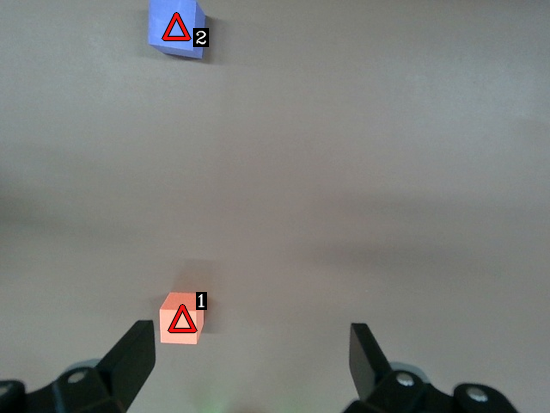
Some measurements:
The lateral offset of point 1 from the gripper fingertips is 140mm left.
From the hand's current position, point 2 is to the left.
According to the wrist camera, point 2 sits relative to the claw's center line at 263mm up.
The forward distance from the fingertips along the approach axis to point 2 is 298mm.
